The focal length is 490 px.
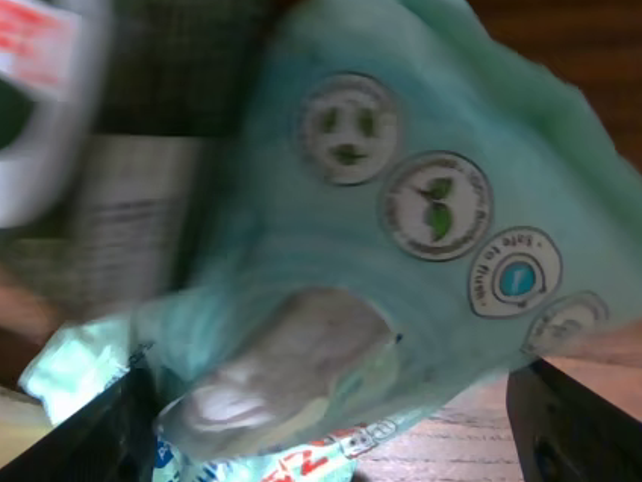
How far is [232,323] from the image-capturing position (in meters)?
0.072

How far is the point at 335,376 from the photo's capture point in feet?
0.230

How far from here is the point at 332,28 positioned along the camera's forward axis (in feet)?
0.206

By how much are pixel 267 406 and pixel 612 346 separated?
77 mm

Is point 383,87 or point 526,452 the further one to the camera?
point 526,452

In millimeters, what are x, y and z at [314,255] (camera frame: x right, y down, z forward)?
(-1, 2, 66)

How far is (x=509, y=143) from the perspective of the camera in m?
0.065

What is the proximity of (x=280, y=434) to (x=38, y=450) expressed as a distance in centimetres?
3.2

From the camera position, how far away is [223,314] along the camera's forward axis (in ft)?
0.236

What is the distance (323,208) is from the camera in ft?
0.213

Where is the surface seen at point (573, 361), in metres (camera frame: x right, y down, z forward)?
(0.055, 0.026, 0.108)

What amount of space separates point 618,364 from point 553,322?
52 mm

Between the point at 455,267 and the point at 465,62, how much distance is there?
0.028 metres

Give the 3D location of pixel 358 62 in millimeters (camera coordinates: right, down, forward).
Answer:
(5, -23, 63)

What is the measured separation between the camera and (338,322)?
0.224ft

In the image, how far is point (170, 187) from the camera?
61 mm

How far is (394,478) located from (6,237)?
0.103 metres

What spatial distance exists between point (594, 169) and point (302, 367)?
0.163 ft

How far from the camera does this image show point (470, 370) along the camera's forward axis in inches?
2.82
